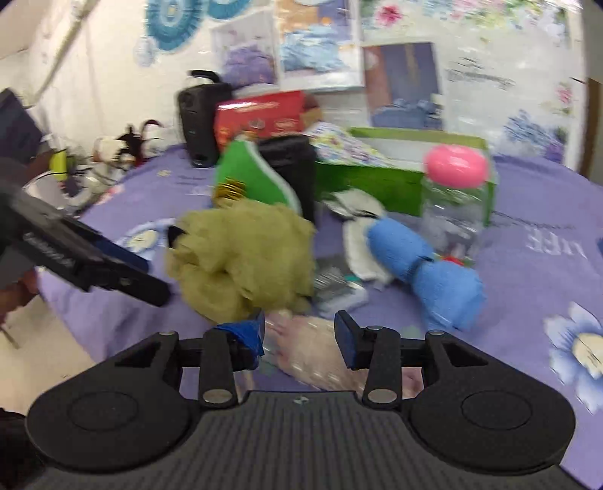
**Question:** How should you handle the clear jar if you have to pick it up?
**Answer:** Grip its body gently and keep it upright.

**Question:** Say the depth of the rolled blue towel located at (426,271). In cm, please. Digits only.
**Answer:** 21.9

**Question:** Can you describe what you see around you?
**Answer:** My gripper is over a table draped in a purple cloth with flowers on it, cluttered with bundled fabrics, a jar and a green box. Behind the table, a pale wall holds pictures and blue round decorations. Another dark mechanical arm or gripper reaches in from the left.

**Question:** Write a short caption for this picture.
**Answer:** A robot gripper reaches over a table with a purple floral cloth and an assortment of household items.

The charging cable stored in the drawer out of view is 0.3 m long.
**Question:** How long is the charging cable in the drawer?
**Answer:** It is 0.3 m long.

